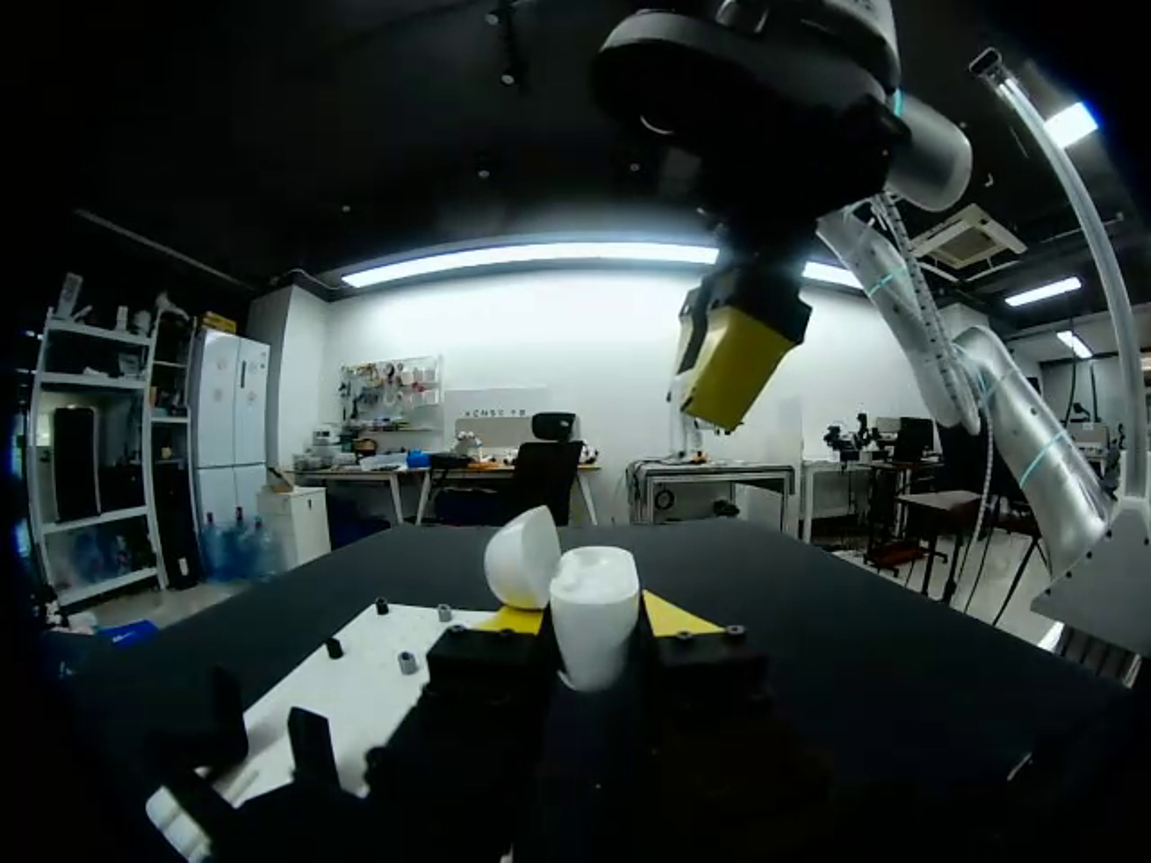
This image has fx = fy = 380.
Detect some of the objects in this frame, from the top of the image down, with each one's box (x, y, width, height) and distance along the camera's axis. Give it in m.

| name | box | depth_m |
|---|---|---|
| black office chair | [507, 440, 76, 85] | 2.045 |
| white desk | [800, 460, 69, 85] | 2.631 |
| white desk | [628, 462, 167, 68] | 2.241 |
| white cabinet | [259, 487, 72, 83] | 1.939 |

